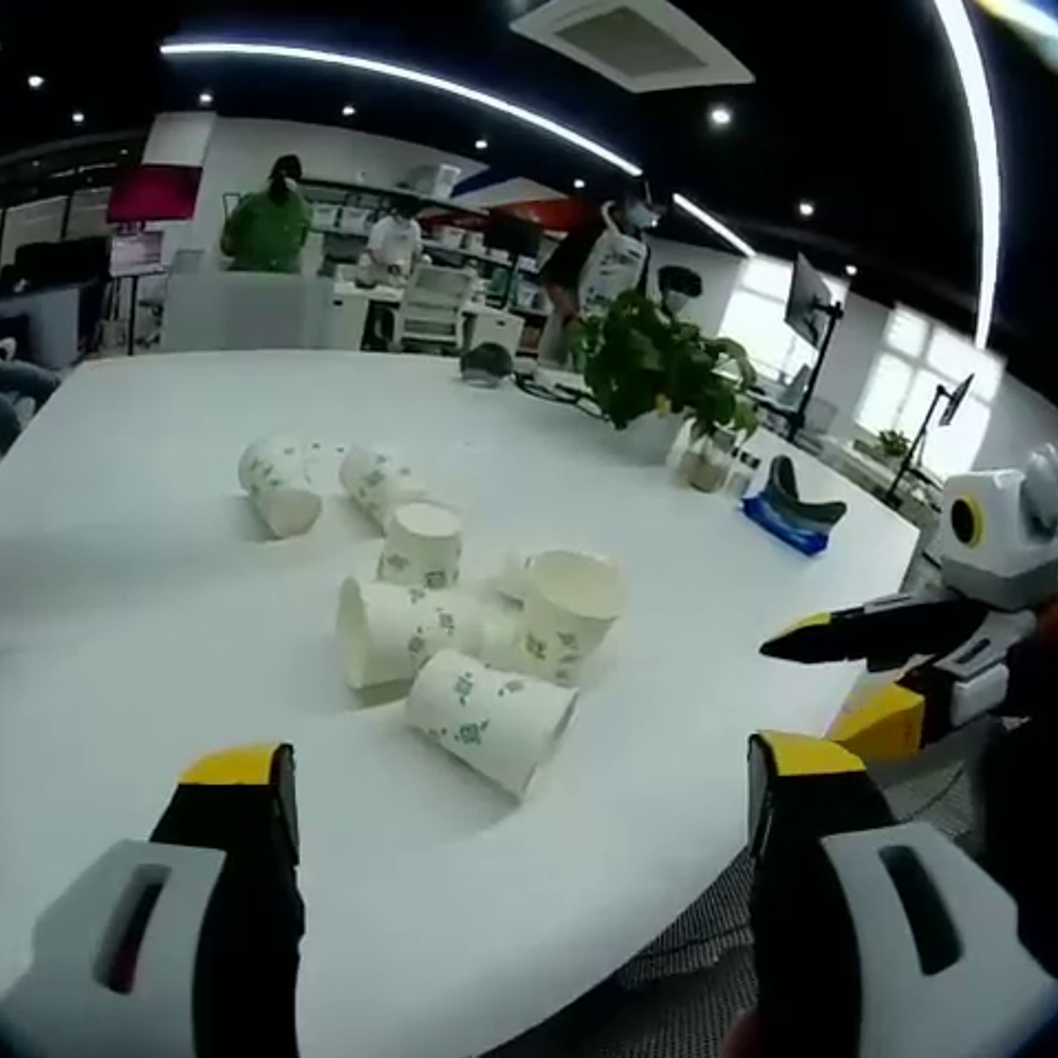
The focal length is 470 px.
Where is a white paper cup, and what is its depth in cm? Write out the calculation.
Pixel: (574, 607)
Endpoints: (522, 612), (614, 622)
Size in the image = sqrt((614 - 522)^2 + (622 - 612)^2) = 93 px
Actual size: about 6.2 cm
Distance = focal length * actual size / size in the image = 470 * 6.2 / 93 = 31.3 cm
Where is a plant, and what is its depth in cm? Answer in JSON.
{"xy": [646, 362], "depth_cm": 73.4}
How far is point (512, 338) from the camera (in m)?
3.251
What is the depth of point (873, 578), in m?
0.719
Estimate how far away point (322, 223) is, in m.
3.633
